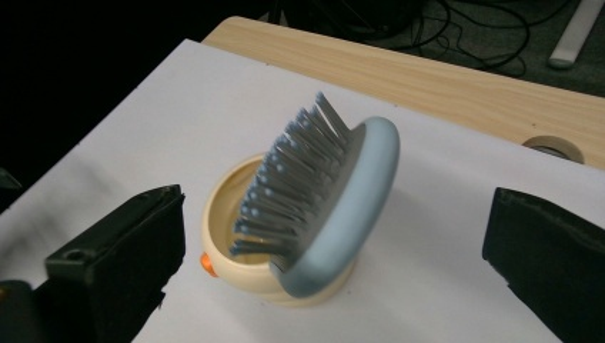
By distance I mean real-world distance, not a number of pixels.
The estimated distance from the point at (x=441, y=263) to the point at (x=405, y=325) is 5.6 cm.
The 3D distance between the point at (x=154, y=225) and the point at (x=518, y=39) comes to 151.5 cm.
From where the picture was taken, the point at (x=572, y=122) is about 29.6 cm away.
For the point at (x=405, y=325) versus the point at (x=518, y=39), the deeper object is the point at (x=518, y=39).
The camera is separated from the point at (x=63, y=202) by 41.9 cm.
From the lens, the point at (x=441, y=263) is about 24.8 cm away.
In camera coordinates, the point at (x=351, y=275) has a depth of 26.4 cm.
